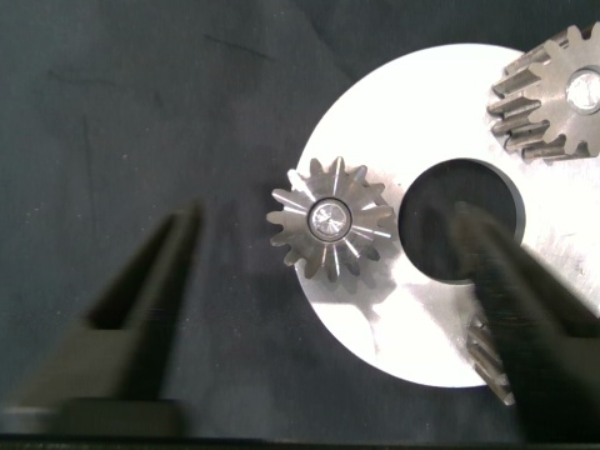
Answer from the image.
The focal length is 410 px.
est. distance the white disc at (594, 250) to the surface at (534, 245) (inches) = 0.9
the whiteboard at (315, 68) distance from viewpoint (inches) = No whiteboard visible
